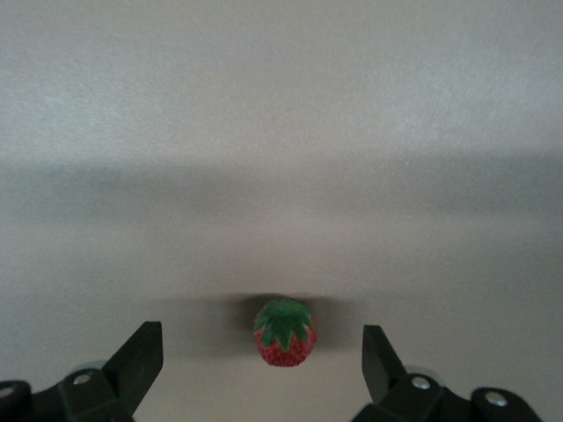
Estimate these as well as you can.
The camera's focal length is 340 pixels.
How far does the camera sit from pixel (325, 264)? 17.8 cm.
Of pixel (450, 137) and pixel (195, 372), is the latter farther from the camera? (yes/no) Yes.
Please identify which of pixel (161, 373) and pixel (535, 69) is nearest the camera. Pixel (535, 69).
How far back from the lens is pixel (286, 146)? 16.8 cm.
Could you estimate how far pixel (382, 286) is from the camera? 18.0 cm.
Please give distance of pixel (195, 372) from pixel (161, 373). 2.0 cm.
What is the true 3D distance from pixel (535, 69) to pixel (286, 146)? 12.2 cm.
